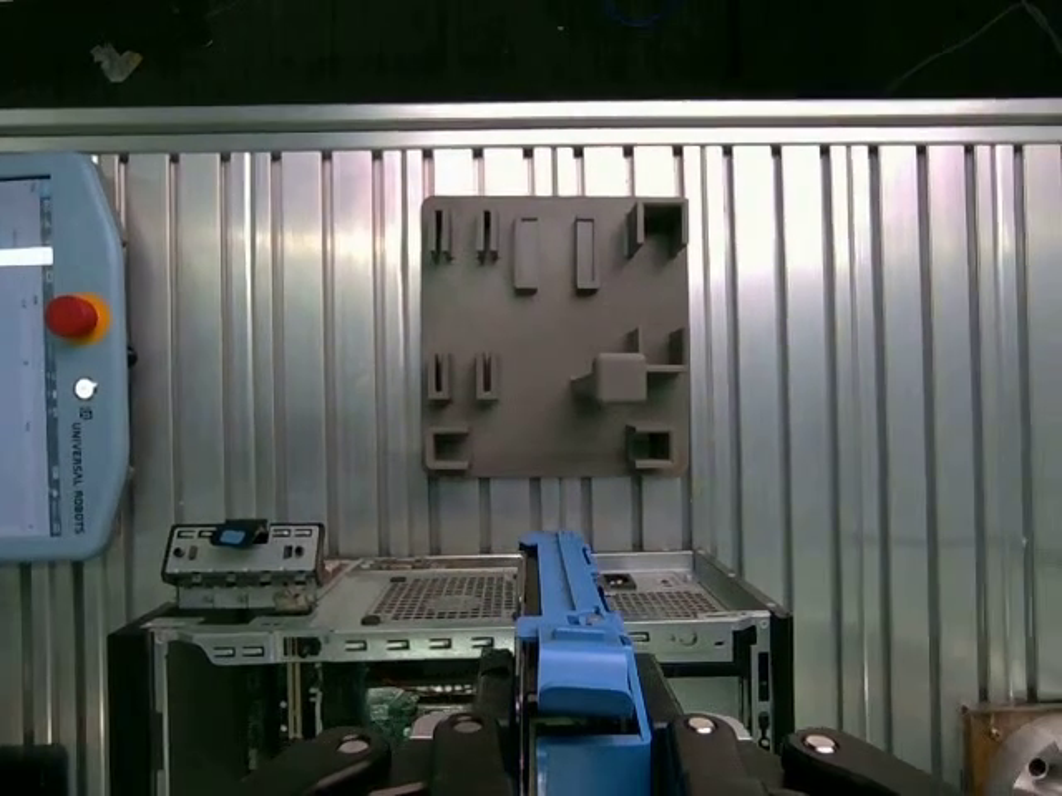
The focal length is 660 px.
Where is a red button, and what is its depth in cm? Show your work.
Position in the image: (72, 315)
Endpoints: (72, 296), (72, 337)
Apparent span = 337 - 296 = 41 px
Real span ≈ 2.8 cm
Depth = focal length × real span / apparent span = 660 × 2.8 / 41 = 45.1 cm
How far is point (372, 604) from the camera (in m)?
0.386
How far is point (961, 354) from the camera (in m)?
0.529
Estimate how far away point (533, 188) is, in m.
0.516
